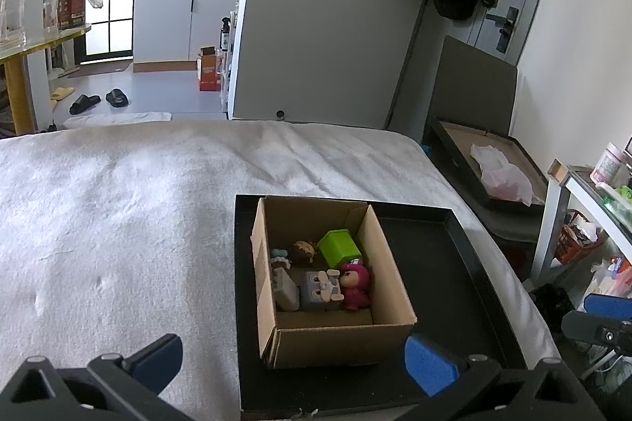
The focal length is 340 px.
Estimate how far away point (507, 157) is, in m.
0.938
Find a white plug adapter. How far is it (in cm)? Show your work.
Pixel: (285, 291)
Edge pixels: (284, 268), (287, 311)
Span in pixels = sqrt((287 - 284)^2 + (311 - 268)^2) = 43 px
Real span ≈ 5.4 cm
Depth = focal length * real span / span in pixels = 340 * 5.4 / 43 = 42.7 cm
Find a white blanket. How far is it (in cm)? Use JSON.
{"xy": [92, 234], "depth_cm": 47.3}
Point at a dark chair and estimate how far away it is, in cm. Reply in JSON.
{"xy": [482, 101], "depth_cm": 95.8}
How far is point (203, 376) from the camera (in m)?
0.354
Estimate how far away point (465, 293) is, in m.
0.516
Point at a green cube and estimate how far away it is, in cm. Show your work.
Pixel: (339, 248)
Edge pixels: (323, 256), (353, 240)
Span in pixels = sqrt((353 - 323)^2 + (256 - 240)^2) = 34 px
Real span ≈ 4.7 cm
Depth = focal length * real span / span in pixels = 340 * 4.7 / 34 = 47.0 cm
